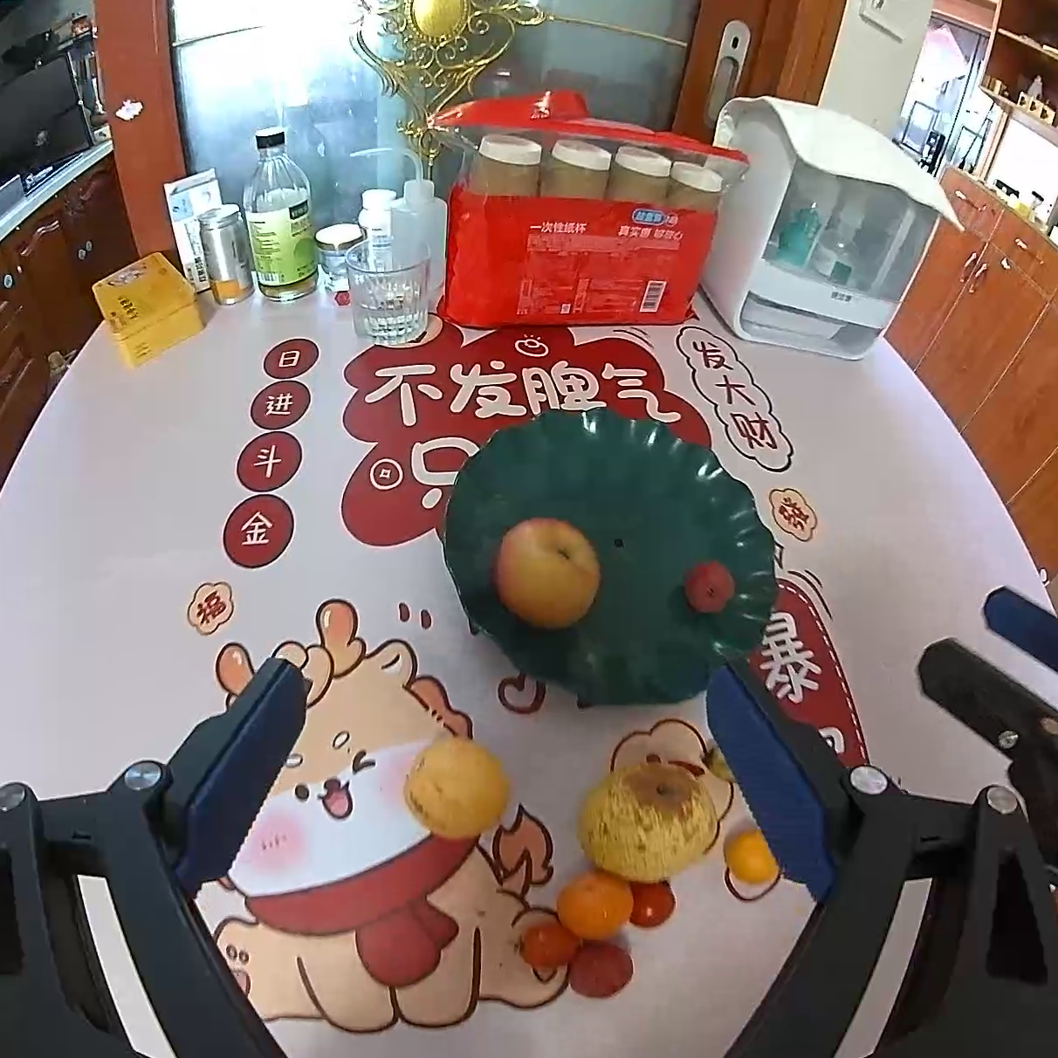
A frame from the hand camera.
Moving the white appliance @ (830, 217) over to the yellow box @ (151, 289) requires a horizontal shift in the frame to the left.
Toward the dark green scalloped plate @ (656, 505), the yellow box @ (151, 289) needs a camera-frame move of 20.0 inches right, 9.8 inches down and 2.8 inches back.
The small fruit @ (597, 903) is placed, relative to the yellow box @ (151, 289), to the right in this shot.
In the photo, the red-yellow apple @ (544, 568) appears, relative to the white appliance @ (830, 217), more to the left.
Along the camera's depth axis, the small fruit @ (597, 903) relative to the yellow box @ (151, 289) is closer.
